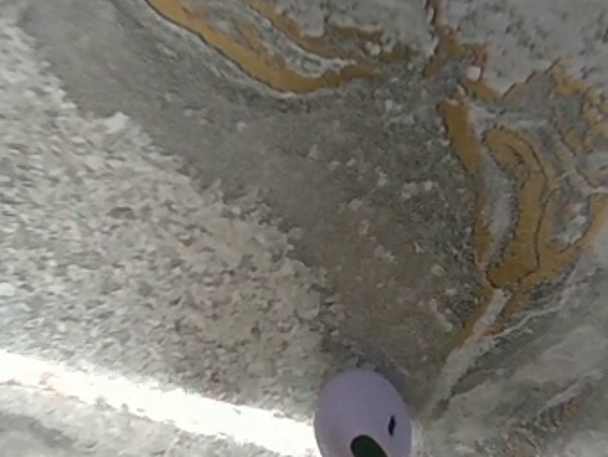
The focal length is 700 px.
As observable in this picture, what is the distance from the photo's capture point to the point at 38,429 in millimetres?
114

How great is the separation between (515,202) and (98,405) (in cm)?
7.1

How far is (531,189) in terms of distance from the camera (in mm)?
97

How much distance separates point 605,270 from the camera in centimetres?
9.9

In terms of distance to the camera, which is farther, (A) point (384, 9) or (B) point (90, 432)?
(B) point (90, 432)

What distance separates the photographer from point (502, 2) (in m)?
0.090

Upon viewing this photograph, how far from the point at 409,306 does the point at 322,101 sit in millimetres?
32

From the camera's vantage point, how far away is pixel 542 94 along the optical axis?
3.67 inches

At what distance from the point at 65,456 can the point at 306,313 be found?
5.0cm

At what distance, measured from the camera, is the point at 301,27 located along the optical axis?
0.093 meters

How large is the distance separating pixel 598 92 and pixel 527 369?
0.129 feet

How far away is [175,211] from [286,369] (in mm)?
29

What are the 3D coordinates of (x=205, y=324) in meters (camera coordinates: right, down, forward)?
(-0.015, 0.015, 0.106)

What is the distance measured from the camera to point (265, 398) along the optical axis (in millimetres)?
109

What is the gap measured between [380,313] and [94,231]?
0.044m

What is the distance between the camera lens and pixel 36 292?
0.106m

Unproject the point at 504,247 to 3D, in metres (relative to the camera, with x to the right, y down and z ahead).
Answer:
(0.027, 0.003, 0.099)

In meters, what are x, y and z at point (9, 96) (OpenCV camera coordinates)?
(-0.042, -0.019, 0.098)

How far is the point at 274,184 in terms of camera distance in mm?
99
